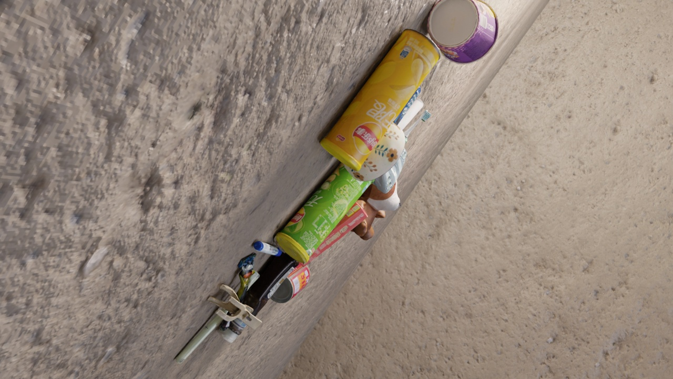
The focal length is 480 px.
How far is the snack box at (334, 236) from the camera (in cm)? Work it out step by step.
Edge pixels: (358, 203), (302, 265)
True span across the line of sight: about 15.7 cm
Span in pixels = sqrt((358 - 302)^2 + (265 - 203)^2) = 84 px
Distance from the camera = focal length * true span / span in pixels = 480 * 15.7 / 84 = 89.7 cm
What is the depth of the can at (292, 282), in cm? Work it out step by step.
Edge pixels: (271, 300), (308, 265)
True span across the line of sight: about 10.6 cm
Span in pixels = sqrt((308 - 271)^2 + (300 - 265)^2) = 51 px
Distance from the camera = focal length * true span / span in pixels = 480 * 10.6 / 51 = 99.8 cm
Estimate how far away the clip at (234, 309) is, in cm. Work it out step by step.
Edge pixels: (219, 287), (259, 326)
True span across the line of sight: about 8.7 cm
Span in pixels = sqrt((259 - 219)^2 + (326 - 287)^2) = 56 px
Distance from the camera = focal length * true span / span in pixels = 480 * 8.7 / 56 = 74.6 cm
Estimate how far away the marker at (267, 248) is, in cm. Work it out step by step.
Edge pixels: (252, 244), (282, 252)
True span across the line of sight: about 5.2 cm
Span in pixels = sqrt((282 - 252)^2 + (252 - 244)^2) = 31 px
Distance from the camera = focal length * true span / span in pixels = 480 * 5.2 / 31 = 80.5 cm
